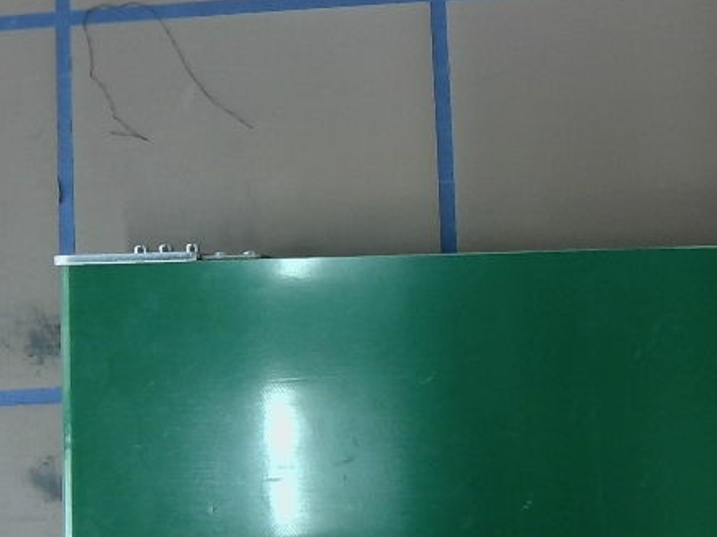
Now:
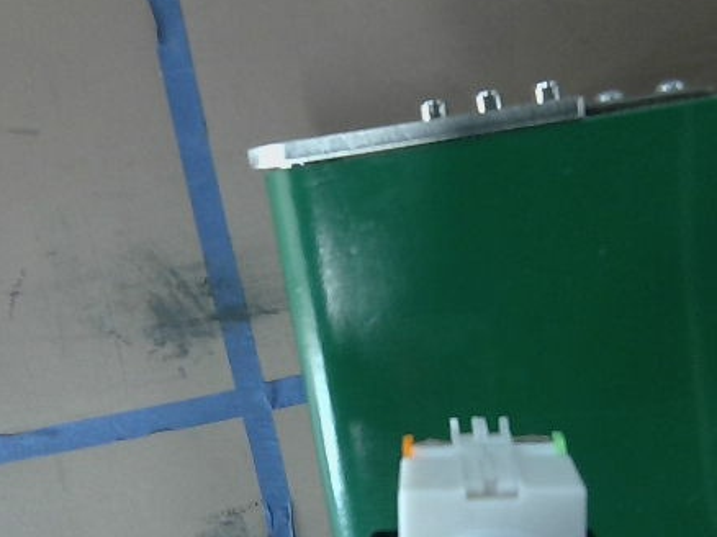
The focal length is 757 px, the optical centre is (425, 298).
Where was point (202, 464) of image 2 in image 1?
[39, 426]
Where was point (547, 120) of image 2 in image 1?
[180, 260]
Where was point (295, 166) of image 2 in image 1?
[70, 266]
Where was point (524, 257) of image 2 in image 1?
[166, 322]
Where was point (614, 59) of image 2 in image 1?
[285, 238]
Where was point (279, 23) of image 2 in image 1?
[119, 200]
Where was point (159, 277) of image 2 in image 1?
[37, 320]
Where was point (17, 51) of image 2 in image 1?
out of view
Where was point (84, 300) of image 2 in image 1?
out of view
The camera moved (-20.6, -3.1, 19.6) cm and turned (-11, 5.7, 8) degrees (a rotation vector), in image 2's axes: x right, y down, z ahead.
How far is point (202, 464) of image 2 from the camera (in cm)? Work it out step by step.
Match in image 1: (39, 426)
Lens distortion: small
Without the rotation = (39, 426) rotated by (11, -5.7, -8) degrees = (-39, 342)
Parallax in x = -39 - 202 = -241 px
Pixels from centre = -39 - 425 = -464 px
Depth = (focal length * move right - pixels from centre * move ahead) / parallax = (757 * (-20.6) - (-464) * 19.6) / (-241) = (-15594.2 - (-9094.4)) / (-241) = -6499.8 / (-241) = 27.0 cm
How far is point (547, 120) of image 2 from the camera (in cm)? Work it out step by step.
Match in image 1: (180, 260)
Lens distortion: small
Without the rotation = (180, 260) rotated by (11, -5.7, -8) degrees = (73, 150)
Parallax in x = 73 - 547 = -474 px
Pixels from centre = 73 - 425 = -352 px
Depth = (focal length * move right - pixels from centre * move ahead) / parallax = (757 * (-20.6) - (-352) * 19.6) / (-474) = (-15594.2 - (-6899.2)) / (-474) = -8695 / (-474) = 18.3 cm
